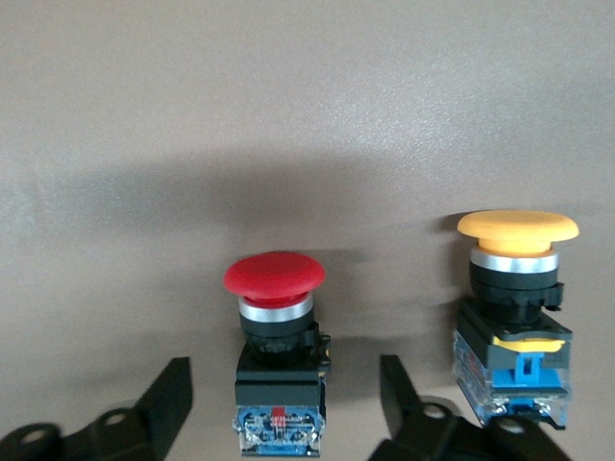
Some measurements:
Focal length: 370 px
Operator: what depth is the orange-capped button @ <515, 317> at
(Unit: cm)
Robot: Roughly 13.3 cm from the viewpoint.
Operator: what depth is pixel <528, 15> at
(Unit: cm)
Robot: Roughly 13.9 cm from the viewpoint.
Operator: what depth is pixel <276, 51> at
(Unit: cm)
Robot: Roughly 14.6 cm from the viewpoint.
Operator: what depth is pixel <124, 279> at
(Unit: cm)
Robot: Roughly 16.7 cm from the viewpoint.
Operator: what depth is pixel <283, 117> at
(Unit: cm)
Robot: Roughly 15.0 cm from the viewpoint.
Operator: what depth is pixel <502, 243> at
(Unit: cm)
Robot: Roughly 13.1 cm from the viewpoint.
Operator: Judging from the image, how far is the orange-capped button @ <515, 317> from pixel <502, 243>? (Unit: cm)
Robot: About 2.8 cm, straight-line.
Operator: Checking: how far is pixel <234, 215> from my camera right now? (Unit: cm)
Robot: Looks like 15.9 cm.
